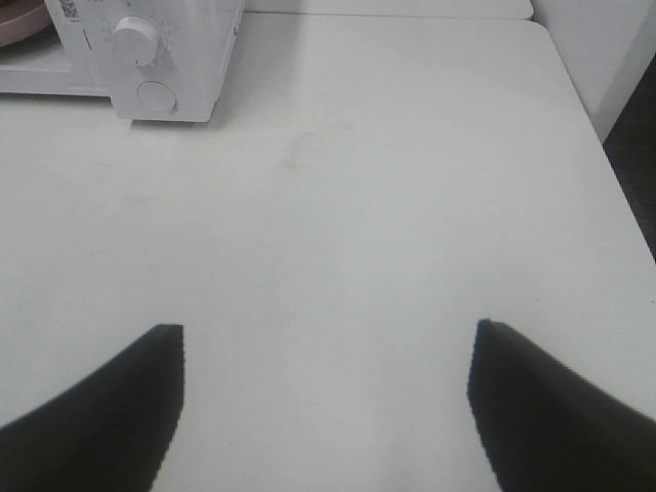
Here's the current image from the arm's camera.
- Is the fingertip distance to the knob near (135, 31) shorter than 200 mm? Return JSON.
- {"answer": false}
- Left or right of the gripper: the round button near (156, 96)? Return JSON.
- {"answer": "left"}
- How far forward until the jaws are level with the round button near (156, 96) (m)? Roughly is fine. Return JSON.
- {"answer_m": 0.40}
